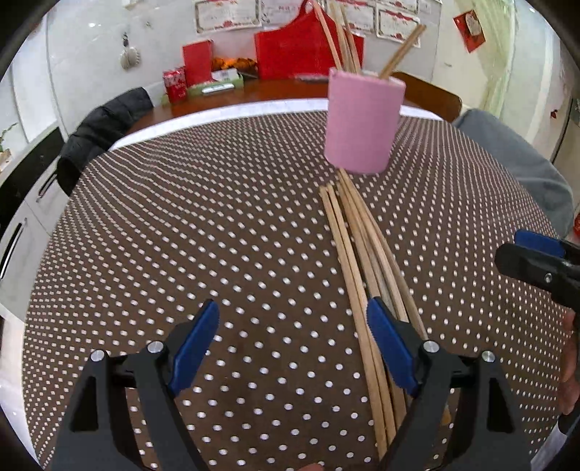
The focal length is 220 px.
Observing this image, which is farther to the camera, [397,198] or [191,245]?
[397,198]

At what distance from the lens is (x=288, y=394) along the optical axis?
4.17 inches

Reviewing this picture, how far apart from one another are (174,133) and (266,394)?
0.41 metres

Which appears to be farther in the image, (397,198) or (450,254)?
(397,198)

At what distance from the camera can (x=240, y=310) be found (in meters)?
0.14

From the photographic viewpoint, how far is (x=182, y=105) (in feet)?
1.59

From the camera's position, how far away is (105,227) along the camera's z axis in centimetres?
18.5

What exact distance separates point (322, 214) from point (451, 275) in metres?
0.13

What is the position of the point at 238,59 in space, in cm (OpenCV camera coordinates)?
(-20.7, -71.3, 63.1)

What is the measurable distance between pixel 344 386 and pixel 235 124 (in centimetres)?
38.0

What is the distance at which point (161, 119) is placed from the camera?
1.352ft

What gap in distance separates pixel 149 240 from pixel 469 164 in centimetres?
46.9

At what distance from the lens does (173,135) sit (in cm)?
32.3

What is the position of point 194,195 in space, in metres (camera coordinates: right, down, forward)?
(-0.101, -0.050, 0.212)

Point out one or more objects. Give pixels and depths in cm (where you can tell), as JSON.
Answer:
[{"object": "brown tablecloth", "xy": [218, 236], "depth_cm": 17.8}, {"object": "pink cup", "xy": [363, 123], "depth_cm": 19.1}, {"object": "black jacket", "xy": [98, 134]}]

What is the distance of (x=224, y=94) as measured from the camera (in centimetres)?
51.6

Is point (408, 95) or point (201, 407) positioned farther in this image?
point (408, 95)

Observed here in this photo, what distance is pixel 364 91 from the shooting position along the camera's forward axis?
0.536 ft
